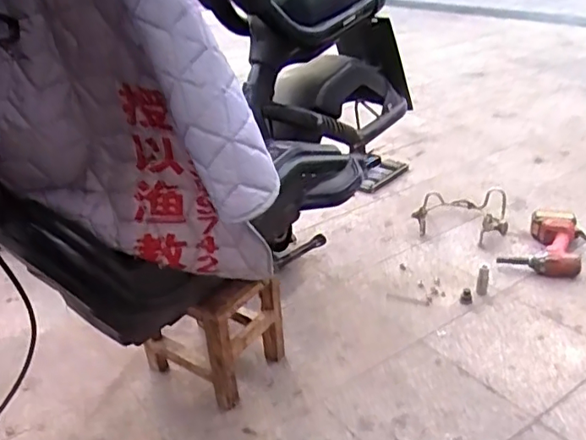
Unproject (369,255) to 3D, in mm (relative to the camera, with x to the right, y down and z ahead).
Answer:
(229, 105, 1677)

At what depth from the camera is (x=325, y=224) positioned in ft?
6.075

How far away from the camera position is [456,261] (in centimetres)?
159.3

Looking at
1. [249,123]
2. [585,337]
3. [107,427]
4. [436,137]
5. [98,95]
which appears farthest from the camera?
[436,137]

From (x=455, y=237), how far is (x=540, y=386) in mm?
621

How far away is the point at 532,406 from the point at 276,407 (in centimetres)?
51.4

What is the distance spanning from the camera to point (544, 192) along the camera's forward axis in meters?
1.932

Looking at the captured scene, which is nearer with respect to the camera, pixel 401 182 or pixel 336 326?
pixel 336 326

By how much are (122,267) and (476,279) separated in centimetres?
97.7

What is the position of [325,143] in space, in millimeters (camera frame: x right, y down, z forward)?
(69, -164, 1204)

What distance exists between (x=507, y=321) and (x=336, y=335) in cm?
41.8

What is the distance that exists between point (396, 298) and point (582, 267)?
1.703 feet

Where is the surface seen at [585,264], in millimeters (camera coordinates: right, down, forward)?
(797, 121, 1540)

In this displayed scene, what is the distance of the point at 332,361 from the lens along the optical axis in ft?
4.203

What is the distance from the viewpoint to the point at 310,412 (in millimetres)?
1148

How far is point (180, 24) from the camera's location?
2.318ft

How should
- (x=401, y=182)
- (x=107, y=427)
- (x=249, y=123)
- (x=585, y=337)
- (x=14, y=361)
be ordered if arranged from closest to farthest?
(x=249, y=123) → (x=107, y=427) → (x=585, y=337) → (x=14, y=361) → (x=401, y=182)

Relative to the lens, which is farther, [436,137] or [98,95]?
[436,137]

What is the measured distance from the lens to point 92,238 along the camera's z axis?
33.13 inches

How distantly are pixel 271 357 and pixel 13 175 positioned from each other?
28.25 inches

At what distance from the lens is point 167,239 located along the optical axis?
873 mm

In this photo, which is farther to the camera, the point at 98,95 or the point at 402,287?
the point at 402,287

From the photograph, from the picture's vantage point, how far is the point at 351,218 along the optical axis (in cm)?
186.5
